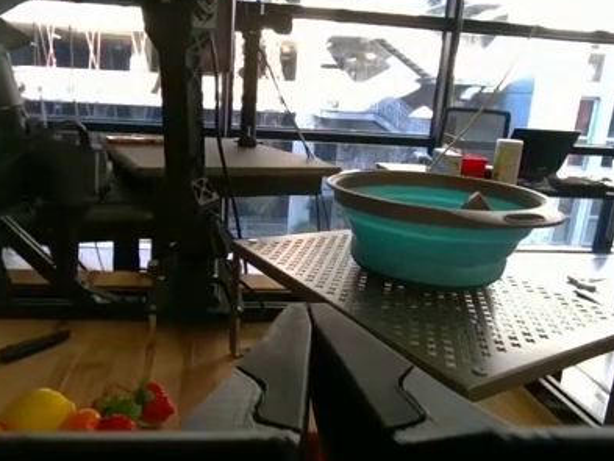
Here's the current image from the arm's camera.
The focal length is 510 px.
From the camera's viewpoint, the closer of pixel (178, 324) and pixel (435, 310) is pixel (435, 310).
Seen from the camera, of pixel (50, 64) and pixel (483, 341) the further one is pixel (50, 64).
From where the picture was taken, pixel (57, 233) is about 16.8 inches away.
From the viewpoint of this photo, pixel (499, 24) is 136.0 inches away.
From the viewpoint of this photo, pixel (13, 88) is 14.4 inches away.
